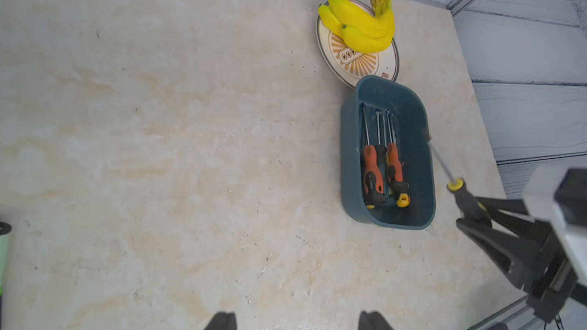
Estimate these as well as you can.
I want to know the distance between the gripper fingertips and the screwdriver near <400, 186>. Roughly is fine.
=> Something like 17 inches.
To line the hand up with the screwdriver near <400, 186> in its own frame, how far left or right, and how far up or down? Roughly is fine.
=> Shift 8 inches to the right and 6 inches down.
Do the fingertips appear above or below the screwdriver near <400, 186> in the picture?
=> The fingertips appear below the screwdriver near <400, 186> in the picture.
